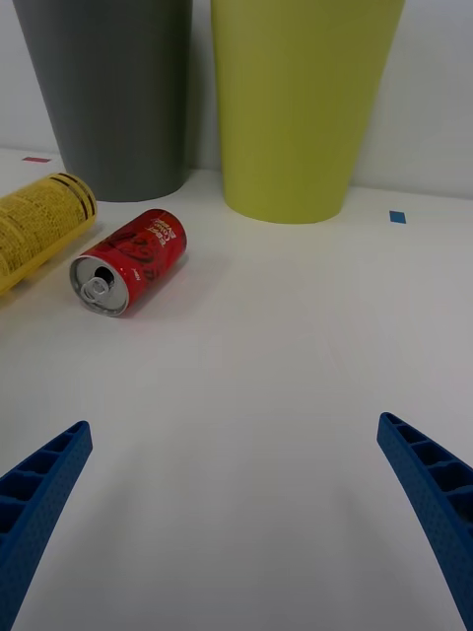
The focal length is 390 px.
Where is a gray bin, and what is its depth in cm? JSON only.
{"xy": [107, 100], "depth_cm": 41.3}
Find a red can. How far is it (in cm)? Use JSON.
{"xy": [128, 261], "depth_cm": 28.9}
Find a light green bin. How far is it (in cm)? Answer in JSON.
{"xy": [295, 109], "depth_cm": 37.7}
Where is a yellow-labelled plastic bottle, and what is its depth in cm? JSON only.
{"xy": [37, 231], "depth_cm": 32.6}
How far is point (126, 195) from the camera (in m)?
0.49
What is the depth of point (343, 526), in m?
0.18
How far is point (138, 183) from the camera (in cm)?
48.9
